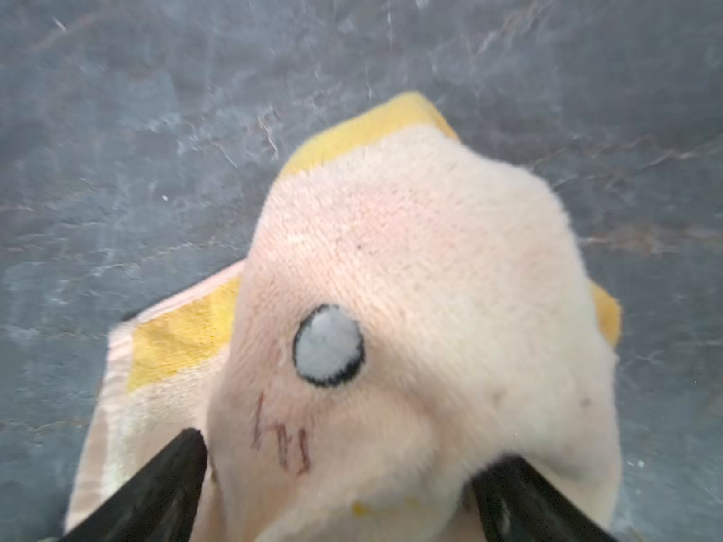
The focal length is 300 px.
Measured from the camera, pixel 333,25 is 13.4 cm away.
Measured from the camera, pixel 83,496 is 13.5 cm away.
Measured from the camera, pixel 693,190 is 12.4 cm away.
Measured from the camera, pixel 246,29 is 13.7 cm away.
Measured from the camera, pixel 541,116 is 12.8 cm away.
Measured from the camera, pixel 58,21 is 14.5 cm away.
